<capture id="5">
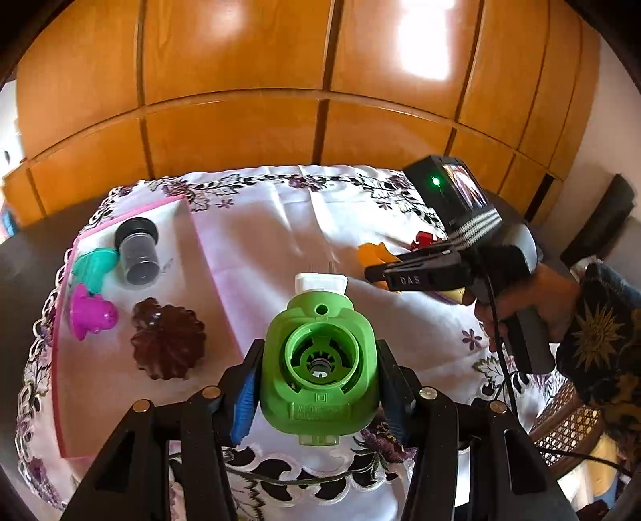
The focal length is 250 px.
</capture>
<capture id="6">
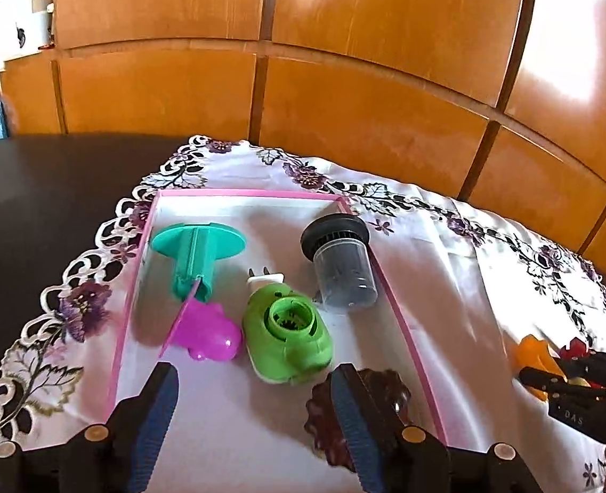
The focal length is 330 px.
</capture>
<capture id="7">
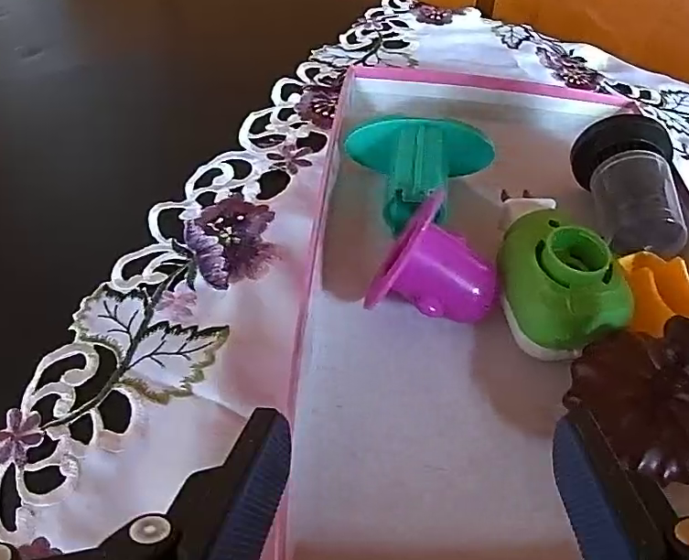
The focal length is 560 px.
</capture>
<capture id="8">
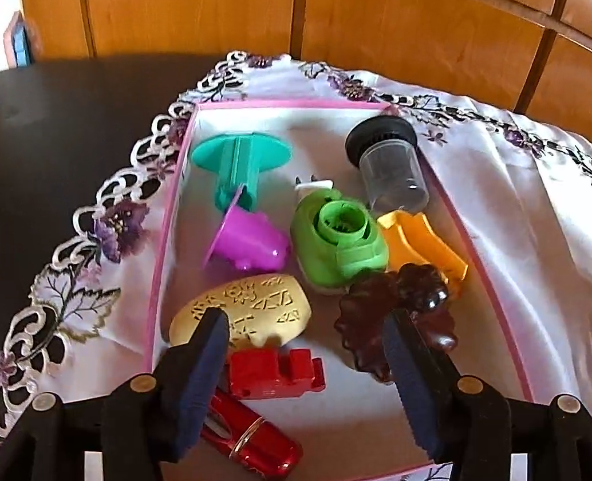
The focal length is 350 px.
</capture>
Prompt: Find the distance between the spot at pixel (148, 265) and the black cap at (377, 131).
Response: The straight-line distance between the spot at pixel (148, 265) and the black cap at (377, 131) is 18.4 cm.

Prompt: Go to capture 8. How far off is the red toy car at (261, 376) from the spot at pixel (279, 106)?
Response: The segment joining the spot at pixel (279, 106) and the red toy car at (261, 376) has a length of 24.0 cm.

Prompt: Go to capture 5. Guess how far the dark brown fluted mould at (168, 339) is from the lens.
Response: The dark brown fluted mould at (168, 339) is at a depth of 14.9 cm.

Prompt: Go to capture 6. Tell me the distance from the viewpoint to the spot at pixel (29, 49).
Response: Measured from the camera, the spot at pixel (29, 49) is 42.4 cm away.

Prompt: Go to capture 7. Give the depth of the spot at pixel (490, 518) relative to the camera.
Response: The spot at pixel (490, 518) has a depth from the camera of 17.6 cm.

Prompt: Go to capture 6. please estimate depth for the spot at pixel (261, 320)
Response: The spot at pixel (261, 320) has a depth from the camera of 19.1 cm.

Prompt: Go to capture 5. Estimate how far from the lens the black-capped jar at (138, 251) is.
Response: The black-capped jar at (138, 251) sits 19.4 cm from the camera.

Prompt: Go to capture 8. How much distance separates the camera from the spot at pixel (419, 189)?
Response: The distance from the camera to the spot at pixel (419, 189) comes out to 22.3 cm.

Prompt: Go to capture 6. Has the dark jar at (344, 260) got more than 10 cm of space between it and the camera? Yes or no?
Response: yes

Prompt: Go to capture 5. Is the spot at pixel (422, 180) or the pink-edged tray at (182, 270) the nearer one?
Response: Comparing the spot at pixel (422, 180) with the pink-edged tray at (182, 270), the nearer to the camera is the spot at pixel (422, 180).

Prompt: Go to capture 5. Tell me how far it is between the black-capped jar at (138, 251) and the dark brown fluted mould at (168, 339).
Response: Taking depth into account, the black-capped jar at (138, 251) and the dark brown fluted mould at (168, 339) are 10.9 cm apart.

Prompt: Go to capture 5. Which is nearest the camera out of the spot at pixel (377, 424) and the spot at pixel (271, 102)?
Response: The spot at pixel (377, 424) and the spot at pixel (271, 102) differ in depth, and the closer of them is the spot at pixel (377, 424).

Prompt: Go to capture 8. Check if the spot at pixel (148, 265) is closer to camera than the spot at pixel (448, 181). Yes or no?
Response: yes

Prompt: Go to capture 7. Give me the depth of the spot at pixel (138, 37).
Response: From the lens, the spot at pixel (138, 37) is about 44.2 cm away.

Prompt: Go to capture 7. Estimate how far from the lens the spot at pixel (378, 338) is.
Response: The distance from the camera to the spot at pixel (378, 338) comes out to 22.5 cm.

